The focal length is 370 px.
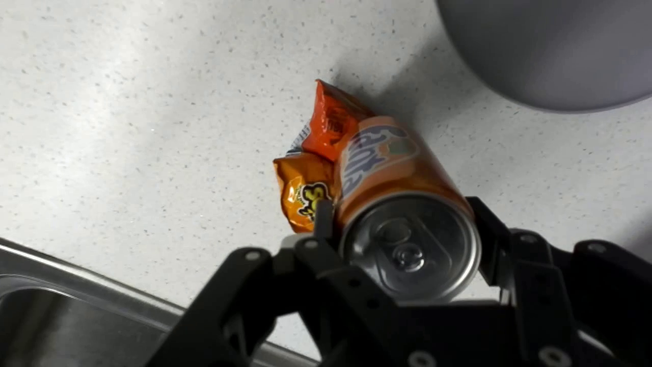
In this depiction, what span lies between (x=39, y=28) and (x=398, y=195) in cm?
26.8

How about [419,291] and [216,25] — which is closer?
[419,291]

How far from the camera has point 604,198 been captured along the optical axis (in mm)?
341

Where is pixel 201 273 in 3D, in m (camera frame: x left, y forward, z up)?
(0.125, 0.366, -0.088)

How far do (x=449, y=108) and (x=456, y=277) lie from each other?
17.8 centimetres

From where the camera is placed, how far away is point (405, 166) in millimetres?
155

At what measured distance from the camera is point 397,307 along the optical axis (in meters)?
0.087

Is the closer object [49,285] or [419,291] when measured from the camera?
[419,291]

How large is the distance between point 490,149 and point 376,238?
0.684 ft

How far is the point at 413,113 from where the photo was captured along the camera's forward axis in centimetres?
29.1

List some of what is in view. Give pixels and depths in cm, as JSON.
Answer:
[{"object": "sink", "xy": [91, 285], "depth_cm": 36.3}, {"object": "counter", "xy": [127, 153], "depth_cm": 29.8}, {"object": "orange can", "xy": [397, 171], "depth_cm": 15.1}, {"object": "plate", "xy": [555, 53], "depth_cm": 26.9}]

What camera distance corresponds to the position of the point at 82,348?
41.4 centimetres

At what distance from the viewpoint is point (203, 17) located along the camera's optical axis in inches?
9.85

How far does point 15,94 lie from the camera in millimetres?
272

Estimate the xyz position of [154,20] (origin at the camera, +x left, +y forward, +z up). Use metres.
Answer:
(0.116, 0.250, 0.109)

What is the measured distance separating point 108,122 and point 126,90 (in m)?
0.031

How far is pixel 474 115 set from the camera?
29.4cm

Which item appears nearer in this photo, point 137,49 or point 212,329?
point 212,329
